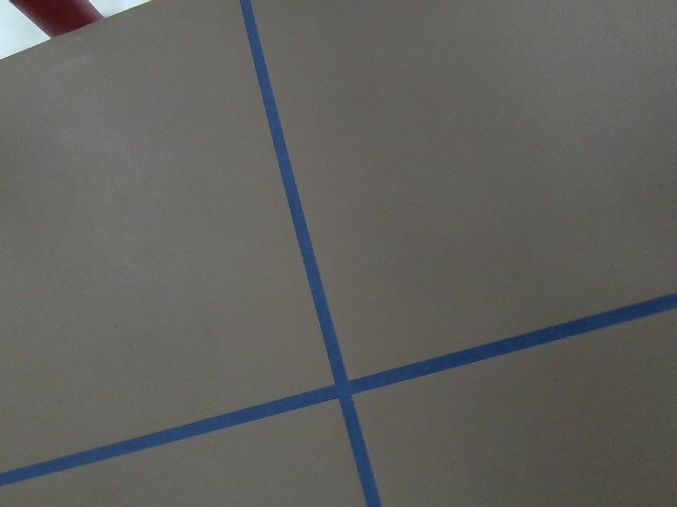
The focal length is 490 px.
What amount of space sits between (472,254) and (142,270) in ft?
0.856

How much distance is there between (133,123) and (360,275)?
24.7 cm

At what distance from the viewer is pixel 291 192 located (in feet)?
1.287

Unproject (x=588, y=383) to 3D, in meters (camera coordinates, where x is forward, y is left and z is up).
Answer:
(0.323, -0.164, -0.084)

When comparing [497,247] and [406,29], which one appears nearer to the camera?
[497,247]

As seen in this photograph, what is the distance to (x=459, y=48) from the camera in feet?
1.294

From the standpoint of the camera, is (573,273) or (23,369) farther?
(23,369)

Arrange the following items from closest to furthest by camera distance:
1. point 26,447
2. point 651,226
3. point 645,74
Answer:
point 651,226
point 645,74
point 26,447

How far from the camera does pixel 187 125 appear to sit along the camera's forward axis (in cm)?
42.4

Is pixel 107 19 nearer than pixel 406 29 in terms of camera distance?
No

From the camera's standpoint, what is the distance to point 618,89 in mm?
363

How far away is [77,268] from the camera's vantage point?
16.23 inches

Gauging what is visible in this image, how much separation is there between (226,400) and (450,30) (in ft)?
1.118

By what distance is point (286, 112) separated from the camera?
0.409 m

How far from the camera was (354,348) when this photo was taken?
0.356 m

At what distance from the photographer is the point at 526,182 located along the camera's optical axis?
36.0 centimetres

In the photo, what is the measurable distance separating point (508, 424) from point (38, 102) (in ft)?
1.601

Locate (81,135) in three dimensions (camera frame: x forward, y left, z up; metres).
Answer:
(0.442, 0.231, 0.109)

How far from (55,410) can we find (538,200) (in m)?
0.405

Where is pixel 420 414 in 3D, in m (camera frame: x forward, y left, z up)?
(0.339, -0.056, -0.109)

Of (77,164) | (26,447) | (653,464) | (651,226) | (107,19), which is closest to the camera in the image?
(653,464)

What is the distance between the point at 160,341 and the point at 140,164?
0.155 meters

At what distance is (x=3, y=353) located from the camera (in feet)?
1.337
